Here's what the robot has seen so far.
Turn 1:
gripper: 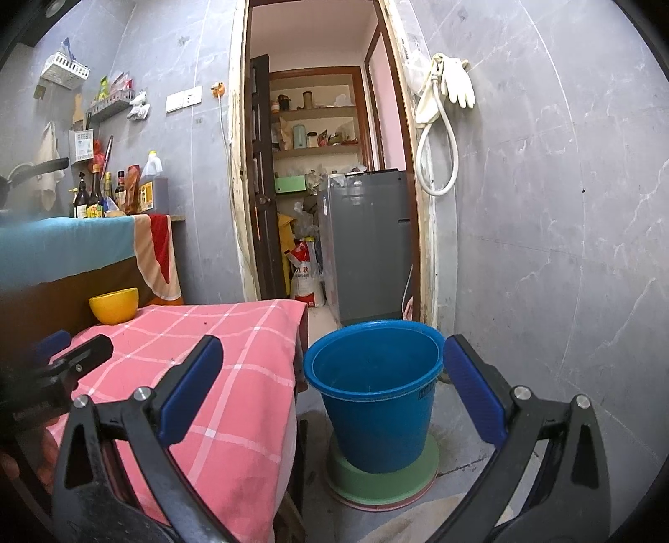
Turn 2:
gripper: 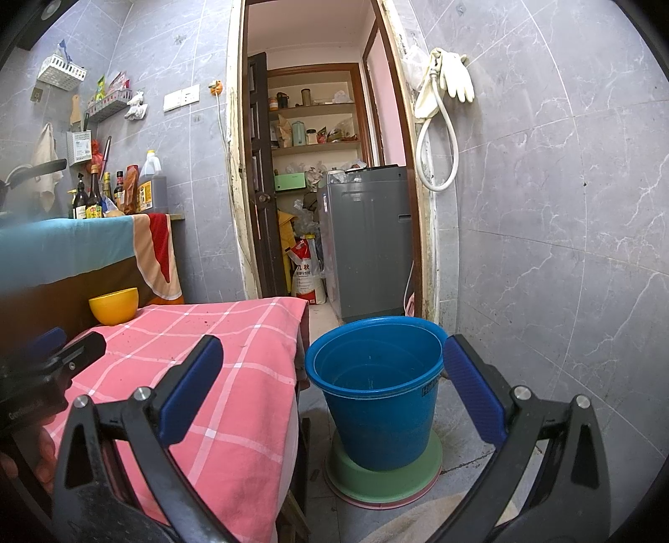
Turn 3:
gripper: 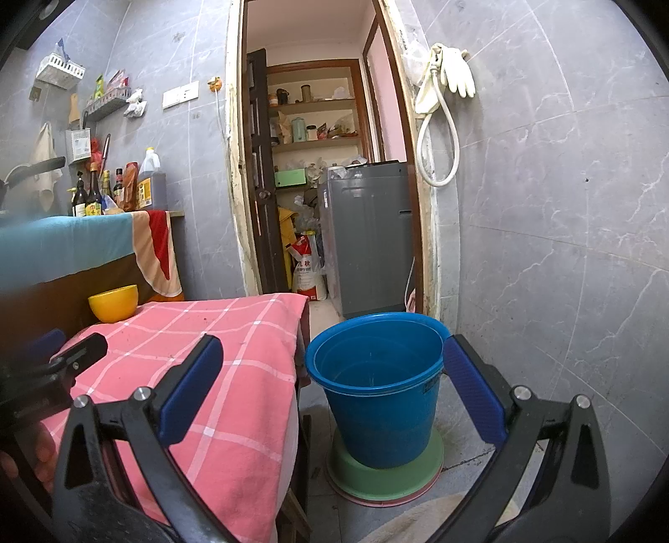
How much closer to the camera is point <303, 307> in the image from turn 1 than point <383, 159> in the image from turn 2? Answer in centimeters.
135.8 centimeters

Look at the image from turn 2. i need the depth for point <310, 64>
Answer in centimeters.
180.2 centimeters

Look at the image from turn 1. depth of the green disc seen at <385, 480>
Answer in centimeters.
39.3 centimeters

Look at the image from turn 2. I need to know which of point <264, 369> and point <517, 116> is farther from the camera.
point <517, 116>

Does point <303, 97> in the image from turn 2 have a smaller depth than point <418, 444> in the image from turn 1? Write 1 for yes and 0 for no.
0

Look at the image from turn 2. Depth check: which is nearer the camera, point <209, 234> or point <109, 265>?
point <109, 265>

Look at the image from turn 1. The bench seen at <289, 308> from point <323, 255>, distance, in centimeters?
119.3 centimeters

